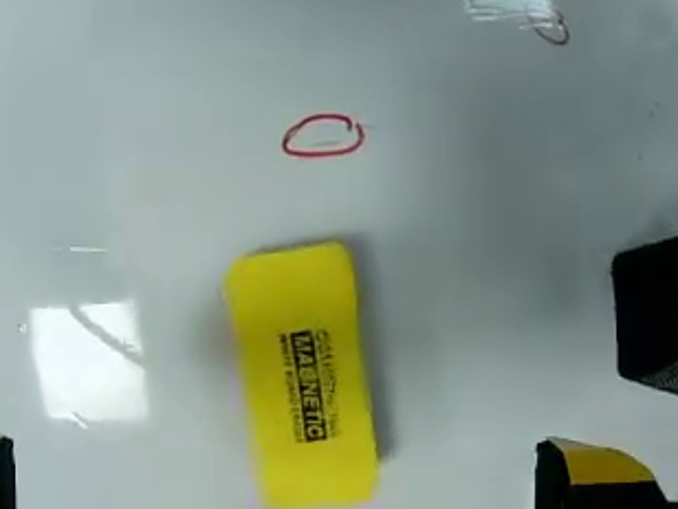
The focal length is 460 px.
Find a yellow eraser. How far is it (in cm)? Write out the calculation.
Position in the image: (291, 300)
Edges: (246, 388), (363, 369)
Size in the image = sqrt((363 - 246)^2 + (388 - 369)^2) = 119 px
True size ≈ 4.6 cm
Depth = focal length * true size / size in the image = 460 * 4.6 / 119 = 17.8 cm
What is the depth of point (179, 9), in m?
0.21
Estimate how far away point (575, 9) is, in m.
0.21
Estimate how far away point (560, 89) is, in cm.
20.8
